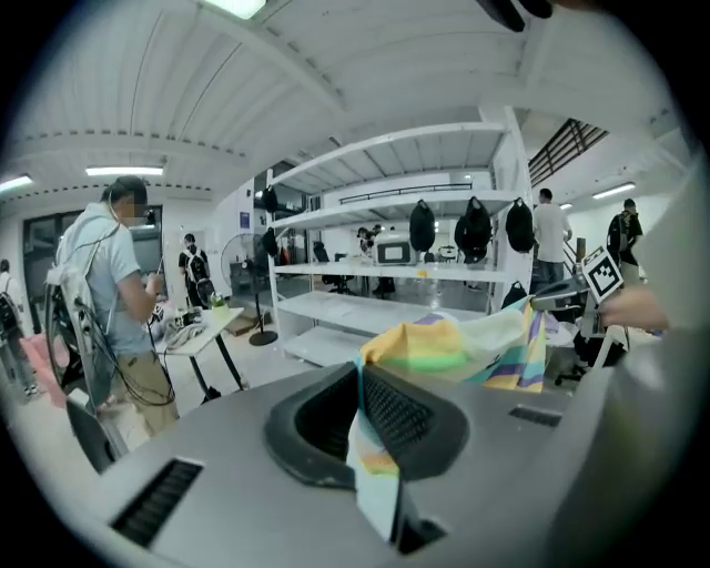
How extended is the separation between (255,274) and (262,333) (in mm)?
852

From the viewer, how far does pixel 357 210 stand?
40.54 inches

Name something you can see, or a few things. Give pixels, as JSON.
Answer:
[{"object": "striped cloth", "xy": [443, 351]}, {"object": "person", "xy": [118, 300]}]

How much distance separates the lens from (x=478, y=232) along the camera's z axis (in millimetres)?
663

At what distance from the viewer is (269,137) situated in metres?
1.753

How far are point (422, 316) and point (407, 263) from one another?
45.9 centimetres

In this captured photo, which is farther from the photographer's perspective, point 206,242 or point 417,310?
point 206,242

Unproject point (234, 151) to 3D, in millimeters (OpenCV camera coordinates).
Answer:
(-1906, -2078, 1868)

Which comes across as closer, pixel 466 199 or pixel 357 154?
pixel 466 199

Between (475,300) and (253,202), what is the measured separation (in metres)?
6.209

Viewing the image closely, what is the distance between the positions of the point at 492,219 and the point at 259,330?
3.184 m

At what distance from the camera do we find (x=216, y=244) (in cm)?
321.3

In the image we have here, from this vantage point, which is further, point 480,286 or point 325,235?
point 325,235

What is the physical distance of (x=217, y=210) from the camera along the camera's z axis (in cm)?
319.7

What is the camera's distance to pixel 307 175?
134.4 cm

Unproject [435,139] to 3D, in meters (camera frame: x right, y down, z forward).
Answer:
(0.505, -0.915, 0.803)

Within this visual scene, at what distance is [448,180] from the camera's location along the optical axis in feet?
15.846

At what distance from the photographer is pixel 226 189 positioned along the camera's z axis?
2821 millimetres
